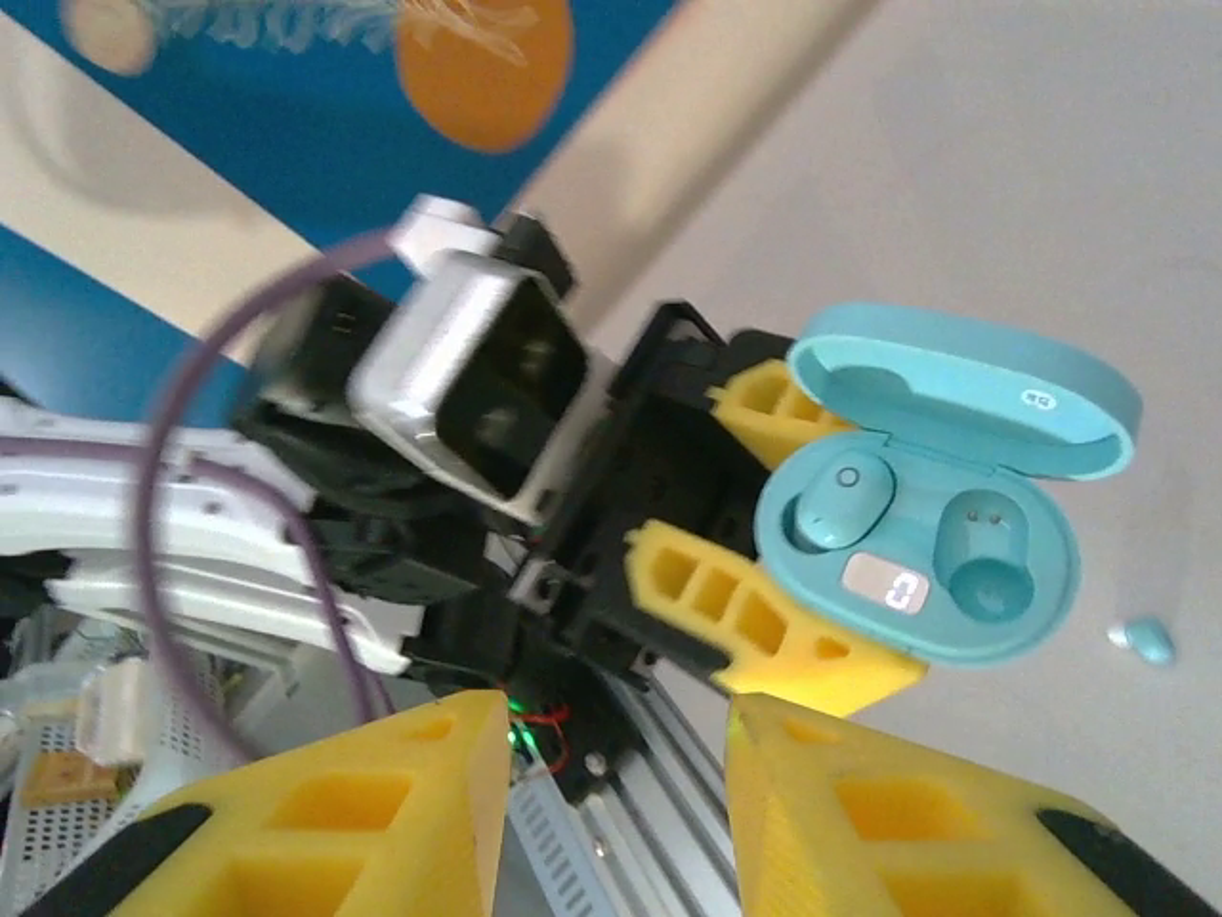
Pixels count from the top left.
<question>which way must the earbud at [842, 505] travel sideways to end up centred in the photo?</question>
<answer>Left.</answer>
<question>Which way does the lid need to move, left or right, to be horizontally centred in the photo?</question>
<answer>Left.</answer>
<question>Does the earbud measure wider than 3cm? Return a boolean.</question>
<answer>False</answer>
